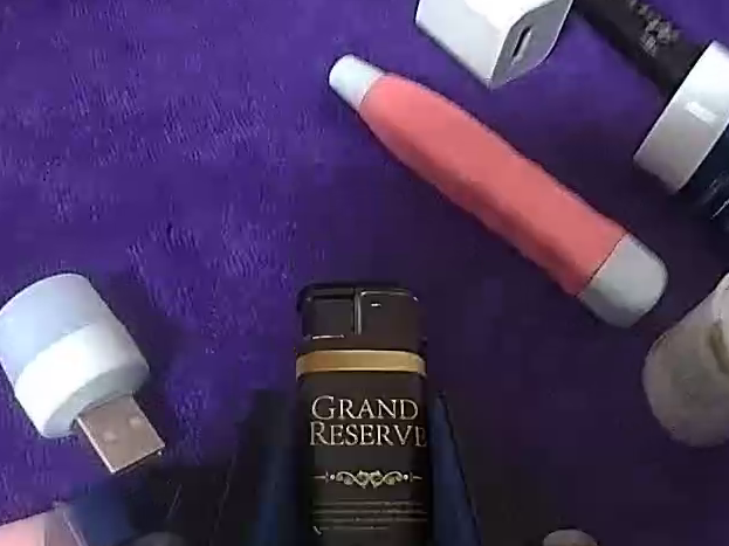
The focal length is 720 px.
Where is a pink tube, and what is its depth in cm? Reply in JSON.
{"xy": [589, 254], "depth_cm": 14.4}
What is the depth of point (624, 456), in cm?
13.3
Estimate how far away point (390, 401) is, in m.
0.12
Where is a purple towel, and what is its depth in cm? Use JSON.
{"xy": [88, 74], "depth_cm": 16.7}
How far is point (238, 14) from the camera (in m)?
0.18
